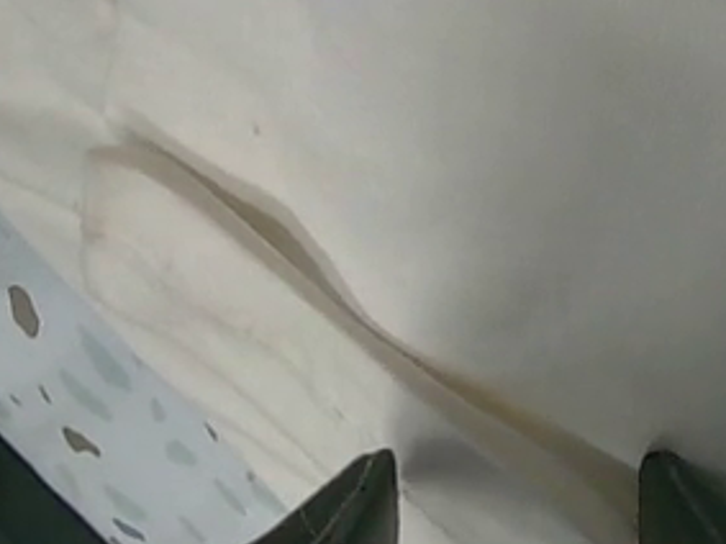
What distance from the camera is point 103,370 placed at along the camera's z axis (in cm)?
27.0

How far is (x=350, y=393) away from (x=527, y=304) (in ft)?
0.137

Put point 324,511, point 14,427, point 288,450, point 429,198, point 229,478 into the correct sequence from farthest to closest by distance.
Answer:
point 14,427 > point 229,478 > point 288,450 > point 429,198 > point 324,511

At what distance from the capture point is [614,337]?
0.127 meters

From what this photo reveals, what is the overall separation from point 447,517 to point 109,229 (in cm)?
7.7

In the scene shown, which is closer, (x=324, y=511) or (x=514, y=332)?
(x=324, y=511)

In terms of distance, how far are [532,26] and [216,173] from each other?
0.070 metres

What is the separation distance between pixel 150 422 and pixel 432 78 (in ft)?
0.544

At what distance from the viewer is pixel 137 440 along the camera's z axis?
27.9 centimetres

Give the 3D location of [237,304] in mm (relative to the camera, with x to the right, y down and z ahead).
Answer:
(-20, 6, 173)

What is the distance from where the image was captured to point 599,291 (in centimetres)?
12.5

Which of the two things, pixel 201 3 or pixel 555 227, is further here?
pixel 201 3

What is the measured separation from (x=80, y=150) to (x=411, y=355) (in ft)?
0.244

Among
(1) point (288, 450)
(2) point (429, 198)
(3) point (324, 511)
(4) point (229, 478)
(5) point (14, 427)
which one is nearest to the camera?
(3) point (324, 511)

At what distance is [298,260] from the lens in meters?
0.165

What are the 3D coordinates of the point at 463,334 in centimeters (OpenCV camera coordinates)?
(1.4, 0.9, 14.5)

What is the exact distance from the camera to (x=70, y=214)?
204 mm

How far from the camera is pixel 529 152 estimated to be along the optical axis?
0.401ft

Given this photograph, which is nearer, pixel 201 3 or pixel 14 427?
pixel 201 3

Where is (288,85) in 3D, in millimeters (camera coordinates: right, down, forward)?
(-10, -26, 148)

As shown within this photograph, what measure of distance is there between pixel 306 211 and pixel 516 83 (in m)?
0.048

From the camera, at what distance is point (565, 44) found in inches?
4.41

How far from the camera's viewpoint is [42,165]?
0.199 meters
